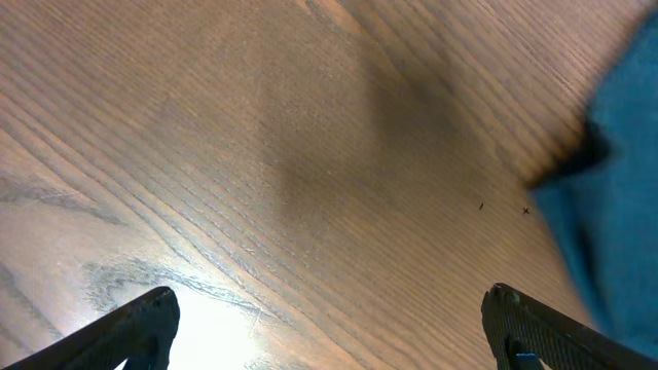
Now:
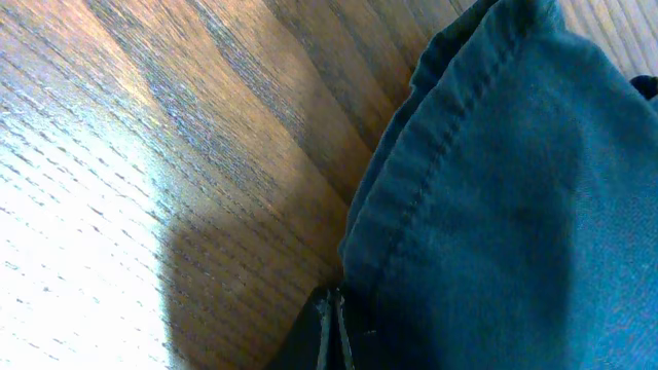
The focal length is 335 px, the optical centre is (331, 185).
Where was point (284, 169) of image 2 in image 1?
[352, 31]
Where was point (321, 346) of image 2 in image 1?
on the gripper
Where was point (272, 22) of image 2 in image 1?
out of view
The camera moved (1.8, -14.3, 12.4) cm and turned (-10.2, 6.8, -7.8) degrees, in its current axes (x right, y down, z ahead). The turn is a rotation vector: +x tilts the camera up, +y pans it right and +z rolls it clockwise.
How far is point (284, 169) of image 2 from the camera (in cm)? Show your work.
Match in image 1: (352, 31)
Lens distortion: small
Without the rotation = (352, 31) rotated by (10.2, -6.8, 7.8) degrees = (340, -45)
Shift in y = -45 - 169 = -214 px
Pixels from centre = -45 - 185 = -230 px
Depth = (focal length × move down - pixels from centre × move ahead) / shift = (335 × (-14.3) - (-230) × 12.4) / (-214) = (-4790.5 - (-2852)) / (-214) = -1938.5 / (-214) = 9.1 cm
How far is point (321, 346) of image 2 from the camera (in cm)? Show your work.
Match in image 1: it moves with the camera, so can't triangulate
Depth ≈ 6.1 cm
